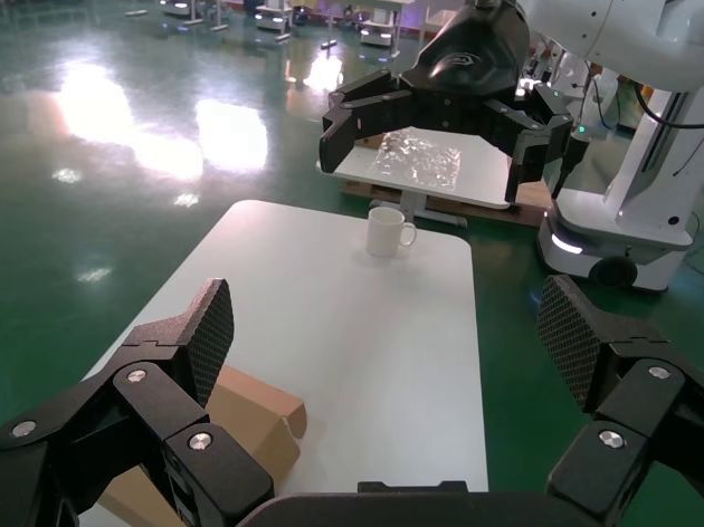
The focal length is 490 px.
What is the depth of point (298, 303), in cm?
77.3
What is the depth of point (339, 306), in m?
0.772
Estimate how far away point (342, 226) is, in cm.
96.1
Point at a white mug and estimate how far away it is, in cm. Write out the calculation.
Pixel: (386, 230)
Endpoints: (391, 209), (391, 256)
Size in pixels = 256 - 209 = 47 px
Real size ≈ 8.4 cm
Depth = focal length · real size / size in pixels = 490 · 8.4 / 47 = 87.6 cm
